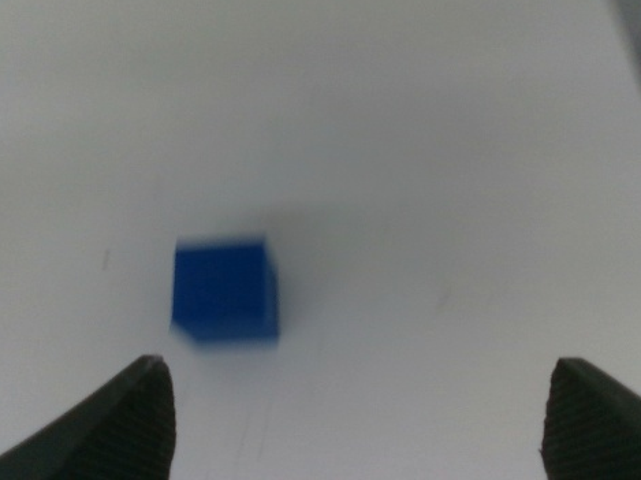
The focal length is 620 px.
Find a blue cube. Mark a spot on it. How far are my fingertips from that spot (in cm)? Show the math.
Where the fingertips would meet: pixel (355, 403), depth ≈ 11.9 cm
Blue cube: pixel (224, 304), depth ≈ 32.3 cm
Ahead = object depth - fingertip depth = 32.3 - 11.9 = 20.4 cm
Right of the fingertips ≈ -5.6 cm
Down from the fingertips ≈ 0.3 cm
Total distance = sqrt(ahead^2 + right^2 + down^2) = sqrt(20.4^2 + (-5.6)^2 + 0.3^2) = 21.2 cm
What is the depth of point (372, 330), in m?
0.36
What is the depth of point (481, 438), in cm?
33.3
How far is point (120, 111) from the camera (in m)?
0.45
